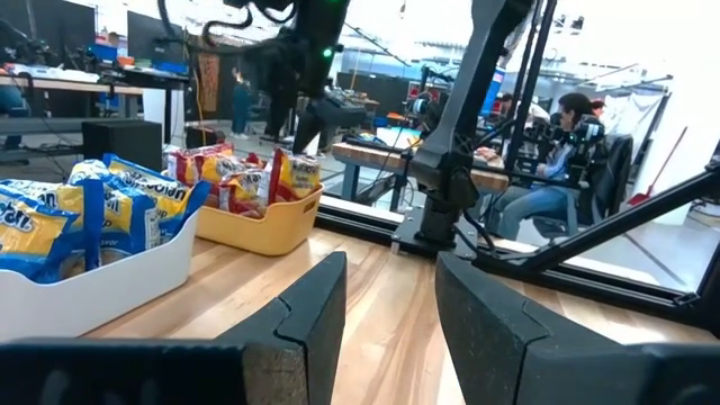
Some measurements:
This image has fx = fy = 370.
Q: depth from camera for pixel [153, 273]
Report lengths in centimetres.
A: 33.9 centimetres
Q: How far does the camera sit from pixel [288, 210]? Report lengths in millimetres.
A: 455 millimetres
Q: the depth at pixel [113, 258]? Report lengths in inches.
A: 12.2 inches
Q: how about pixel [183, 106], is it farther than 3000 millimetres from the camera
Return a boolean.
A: true
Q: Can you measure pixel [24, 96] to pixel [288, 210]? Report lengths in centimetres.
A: 340.2 centimetres
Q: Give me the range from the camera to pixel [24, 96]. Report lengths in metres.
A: 2.690 metres
